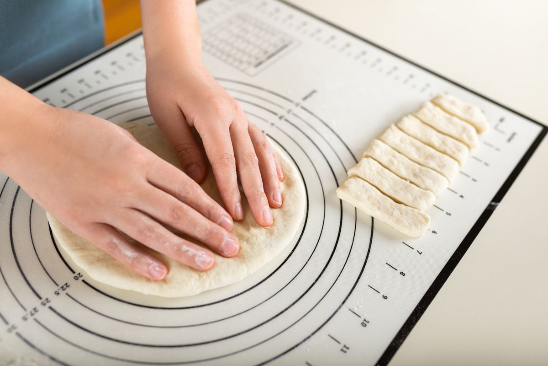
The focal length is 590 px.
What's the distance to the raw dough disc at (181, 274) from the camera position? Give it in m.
0.434 m

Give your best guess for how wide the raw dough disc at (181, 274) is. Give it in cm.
17.5 cm

